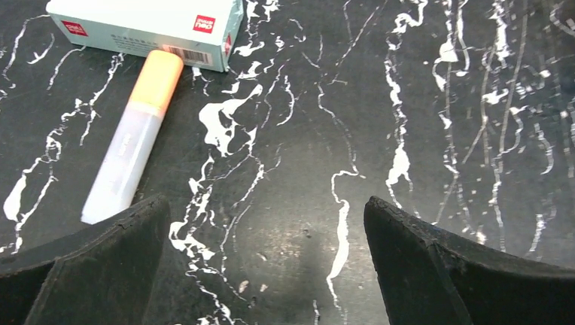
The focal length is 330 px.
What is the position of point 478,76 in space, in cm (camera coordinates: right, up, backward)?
(14.7, 6.7, -25.7)

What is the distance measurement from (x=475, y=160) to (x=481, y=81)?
0.068 metres

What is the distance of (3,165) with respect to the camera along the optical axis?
18.9 cm

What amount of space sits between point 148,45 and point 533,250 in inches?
11.22

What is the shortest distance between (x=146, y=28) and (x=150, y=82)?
34 mm

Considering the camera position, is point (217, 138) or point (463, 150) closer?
point (217, 138)

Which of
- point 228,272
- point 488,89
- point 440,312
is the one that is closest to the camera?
point 440,312

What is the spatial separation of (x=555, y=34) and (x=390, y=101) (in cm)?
16.9

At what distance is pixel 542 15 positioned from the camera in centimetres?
28.8

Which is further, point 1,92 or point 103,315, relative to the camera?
point 1,92

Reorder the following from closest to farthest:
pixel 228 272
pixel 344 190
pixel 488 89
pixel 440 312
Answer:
pixel 440 312 < pixel 228 272 < pixel 344 190 < pixel 488 89

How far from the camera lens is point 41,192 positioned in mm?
187

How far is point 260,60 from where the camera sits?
0.237 meters

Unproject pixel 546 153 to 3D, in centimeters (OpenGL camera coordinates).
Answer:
(18.6, 0.7, -24.1)

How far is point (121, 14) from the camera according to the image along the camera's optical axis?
199mm

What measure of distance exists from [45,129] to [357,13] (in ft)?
0.792

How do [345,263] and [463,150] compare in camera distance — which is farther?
[463,150]

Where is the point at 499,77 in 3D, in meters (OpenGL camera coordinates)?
(0.165, 0.067, -0.260)

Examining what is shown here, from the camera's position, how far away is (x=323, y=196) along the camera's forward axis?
0.686 feet

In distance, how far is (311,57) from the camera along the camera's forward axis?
0.798 feet

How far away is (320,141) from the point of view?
22.2cm

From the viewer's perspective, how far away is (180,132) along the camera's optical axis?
21.1 cm

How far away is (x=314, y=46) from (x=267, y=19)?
4.2 centimetres
